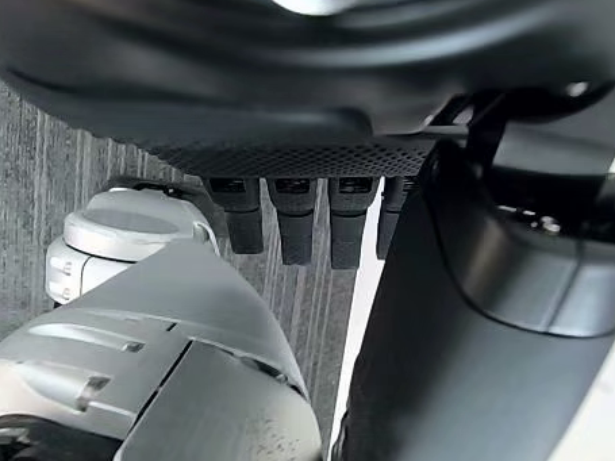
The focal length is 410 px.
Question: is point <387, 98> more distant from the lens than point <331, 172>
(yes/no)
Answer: no

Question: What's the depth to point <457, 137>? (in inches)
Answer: 2.6

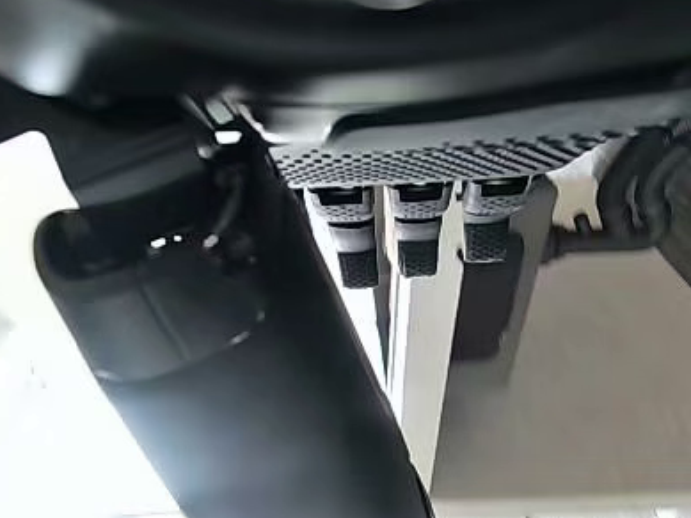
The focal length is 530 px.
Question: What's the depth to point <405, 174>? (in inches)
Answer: 3.6

